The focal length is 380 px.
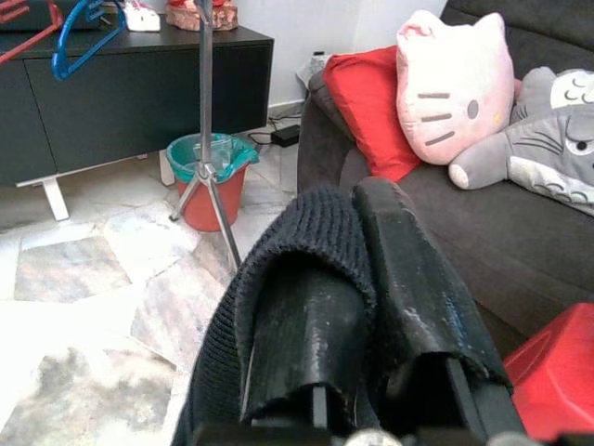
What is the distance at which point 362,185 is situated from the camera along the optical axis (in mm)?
88

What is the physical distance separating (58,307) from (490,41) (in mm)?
1235

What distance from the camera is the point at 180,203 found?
1.158 metres

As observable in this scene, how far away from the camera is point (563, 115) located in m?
0.797

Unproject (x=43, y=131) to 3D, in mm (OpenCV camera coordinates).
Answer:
(-648, -213, 960)

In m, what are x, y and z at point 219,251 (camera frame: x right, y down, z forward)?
(-0.247, 0.111, 1.185)

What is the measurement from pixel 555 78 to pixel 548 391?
0.748 m

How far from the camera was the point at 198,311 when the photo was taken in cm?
99.9

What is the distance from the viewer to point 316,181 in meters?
1.175

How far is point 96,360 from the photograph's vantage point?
0.861 meters

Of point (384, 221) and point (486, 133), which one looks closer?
point (384, 221)

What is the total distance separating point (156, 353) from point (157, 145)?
0.635 metres

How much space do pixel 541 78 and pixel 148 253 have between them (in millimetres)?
1153

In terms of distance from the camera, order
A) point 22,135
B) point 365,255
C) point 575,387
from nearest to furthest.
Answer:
1. point 365,255
2. point 575,387
3. point 22,135

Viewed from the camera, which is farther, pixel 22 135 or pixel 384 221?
pixel 22 135

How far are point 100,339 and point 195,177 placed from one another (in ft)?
1.523

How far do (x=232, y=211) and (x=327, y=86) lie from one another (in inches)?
20.72

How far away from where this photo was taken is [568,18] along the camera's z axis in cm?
105.0

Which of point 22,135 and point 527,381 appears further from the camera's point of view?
point 22,135

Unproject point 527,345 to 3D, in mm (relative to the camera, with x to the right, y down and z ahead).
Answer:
(439, 248, 725)

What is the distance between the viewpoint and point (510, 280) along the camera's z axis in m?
0.790

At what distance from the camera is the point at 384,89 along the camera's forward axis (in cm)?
89.0

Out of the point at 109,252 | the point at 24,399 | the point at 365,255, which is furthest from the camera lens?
the point at 109,252
